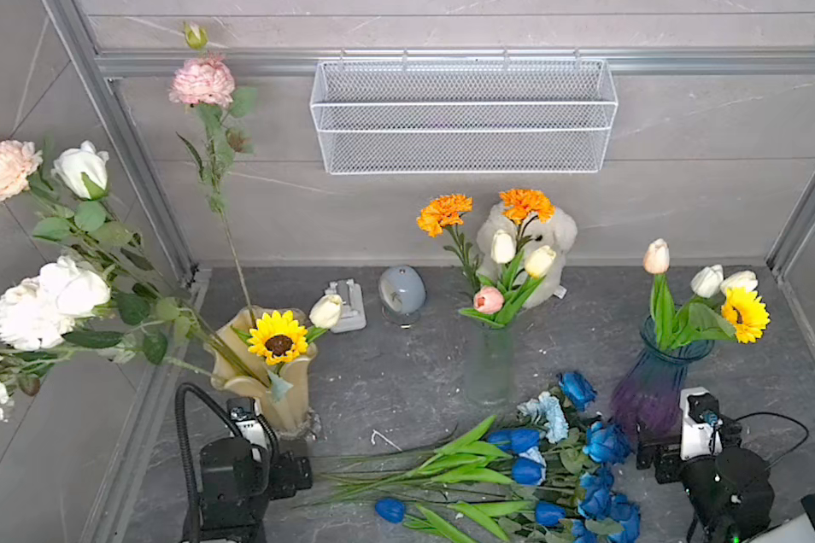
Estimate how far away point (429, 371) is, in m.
1.071
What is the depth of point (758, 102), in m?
1.017
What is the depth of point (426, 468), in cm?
90.2
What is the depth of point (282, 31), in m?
0.913
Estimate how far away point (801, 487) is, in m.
0.940
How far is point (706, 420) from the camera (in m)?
0.770
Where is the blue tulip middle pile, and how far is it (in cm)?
(547, 513), 86.5 cm
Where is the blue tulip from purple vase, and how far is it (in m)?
(472, 463), 0.878 m
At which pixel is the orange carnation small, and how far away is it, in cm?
(447, 211), 80.9 cm
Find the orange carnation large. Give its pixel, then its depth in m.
(519, 204), 0.829 m
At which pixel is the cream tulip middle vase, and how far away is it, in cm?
(502, 248), 83.0 cm
